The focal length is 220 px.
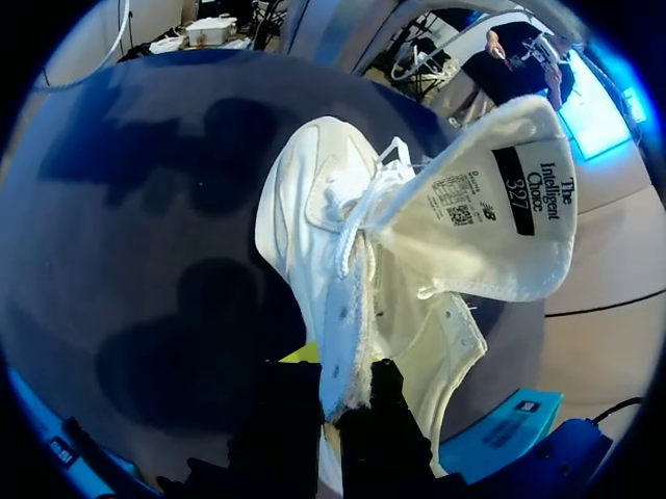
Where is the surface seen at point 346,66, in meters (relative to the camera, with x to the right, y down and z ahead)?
(0.051, -0.635, 0.533)

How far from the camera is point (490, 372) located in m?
0.283

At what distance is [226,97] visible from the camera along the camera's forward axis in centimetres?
21.2

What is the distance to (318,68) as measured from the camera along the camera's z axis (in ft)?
0.920

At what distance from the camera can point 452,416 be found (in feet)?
0.771

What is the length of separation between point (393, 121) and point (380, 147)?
0.277 ft

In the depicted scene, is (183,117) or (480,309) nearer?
(183,117)

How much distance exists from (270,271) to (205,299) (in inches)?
2.57

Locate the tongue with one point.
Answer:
(489, 213)

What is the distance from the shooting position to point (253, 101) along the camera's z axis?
0.735ft

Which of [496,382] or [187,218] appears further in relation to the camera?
[496,382]

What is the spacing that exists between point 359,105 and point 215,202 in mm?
261

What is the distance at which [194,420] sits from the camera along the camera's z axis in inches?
5.29

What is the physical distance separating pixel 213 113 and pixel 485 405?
64.5 centimetres

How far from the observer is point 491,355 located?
0.950 feet

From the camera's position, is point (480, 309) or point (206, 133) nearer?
point (206, 133)

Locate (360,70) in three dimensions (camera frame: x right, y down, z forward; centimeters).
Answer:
(11.0, -68.1, 59.1)

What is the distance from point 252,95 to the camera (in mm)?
225
